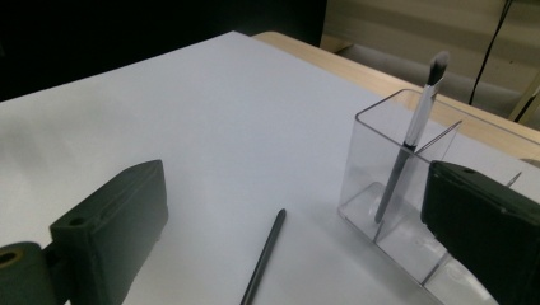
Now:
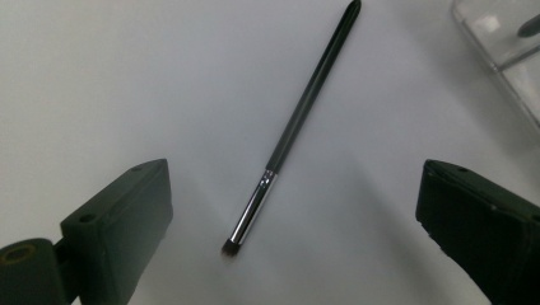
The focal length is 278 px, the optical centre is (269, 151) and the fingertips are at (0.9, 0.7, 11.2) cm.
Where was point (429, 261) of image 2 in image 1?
out of view
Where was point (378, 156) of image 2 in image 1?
out of view
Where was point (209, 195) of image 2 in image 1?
out of view
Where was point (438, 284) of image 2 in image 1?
out of view
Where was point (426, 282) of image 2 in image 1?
out of view
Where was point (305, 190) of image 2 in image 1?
out of view
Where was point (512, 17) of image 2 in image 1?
[369, 212]
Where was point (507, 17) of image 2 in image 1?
[366, 212]
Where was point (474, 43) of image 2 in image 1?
[355, 229]
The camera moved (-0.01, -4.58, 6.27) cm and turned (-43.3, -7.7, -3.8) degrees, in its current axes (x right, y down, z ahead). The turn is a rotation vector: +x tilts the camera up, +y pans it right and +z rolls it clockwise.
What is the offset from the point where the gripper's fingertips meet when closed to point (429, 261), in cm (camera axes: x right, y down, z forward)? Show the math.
Match in image 1: out of view, so can't triangulate
Estimated depth: about 13.4 cm
Right of the camera = (x - centre x) * depth / focal length = (429 - 269) * 13.4 / 278 = 7.7 cm
Down from the camera = (y - centre y) * depth / focal length = (261 - 151) * 13.4 / 278 = 5.3 cm
Offset = (right, down, depth) - fingertips = (7.7, 5.3, 13.4) - (0.9, 0.7, 11.2) = (6.8, 4.6, 2.2) cm
Between the fingers? no
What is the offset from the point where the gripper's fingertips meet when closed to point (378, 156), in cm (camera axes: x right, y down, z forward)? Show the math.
Match in image 1: out of view, so can't triangulate
Estimated depth: about 14.1 cm
Right of the camera = (x - centre x) * depth / focal length = (378 - 269) * 14.1 / 278 = 5.5 cm
Down from the camera = (y - centre y) * depth / focal length = (156 - 151) * 14.1 / 278 = 0.3 cm
Offset = (right, down, depth) - fingertips = (5.5, 0.3, 14.1) - (0.9, 0.7, 11.2) = (4.6, -0.4, 2.9) cm
Between the fingers? no
